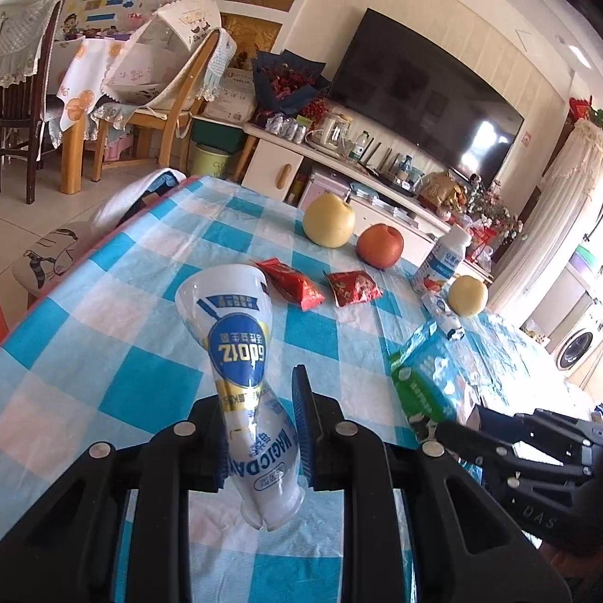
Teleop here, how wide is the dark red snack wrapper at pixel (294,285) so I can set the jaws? around 2.9cm
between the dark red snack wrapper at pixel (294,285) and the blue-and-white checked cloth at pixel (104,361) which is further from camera the dark red snack wrapper
